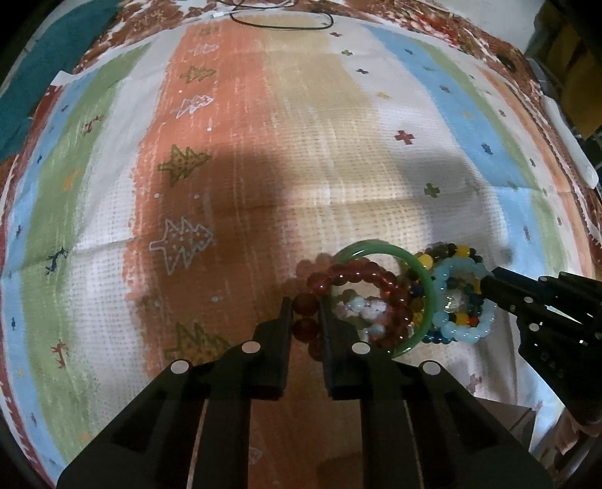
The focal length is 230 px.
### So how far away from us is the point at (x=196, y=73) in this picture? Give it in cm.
It's roughly 17.7 cm from the lens.

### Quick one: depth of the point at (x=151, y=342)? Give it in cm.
I'd say 10.8 cm.

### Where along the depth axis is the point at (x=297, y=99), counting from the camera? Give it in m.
0.178 m from the camera.

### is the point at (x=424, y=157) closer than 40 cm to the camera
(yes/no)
Yes

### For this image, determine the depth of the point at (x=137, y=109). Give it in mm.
Somewhere near 157 mm.

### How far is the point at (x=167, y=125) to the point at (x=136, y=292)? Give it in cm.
Somewhere around 13.9 cm.

